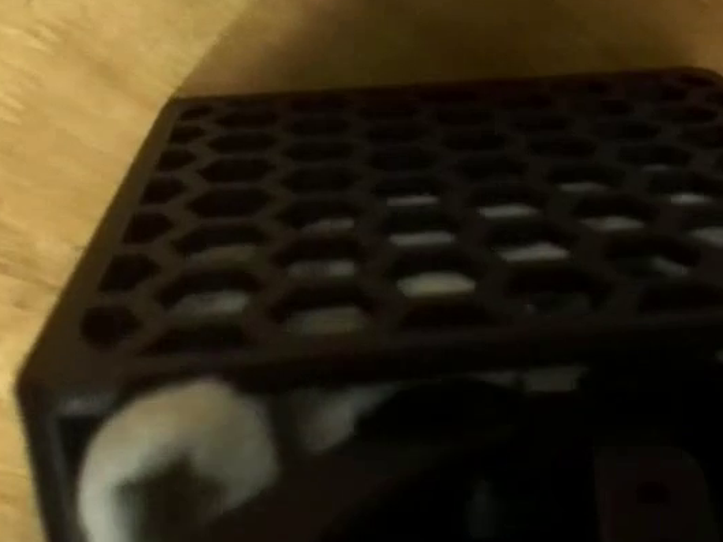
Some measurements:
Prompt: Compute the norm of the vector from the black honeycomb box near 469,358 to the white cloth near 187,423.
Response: around 3.2 centimeters

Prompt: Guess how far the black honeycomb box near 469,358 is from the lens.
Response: around 11.6 centimeters

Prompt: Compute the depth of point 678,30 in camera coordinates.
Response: around 23.9 centimeters

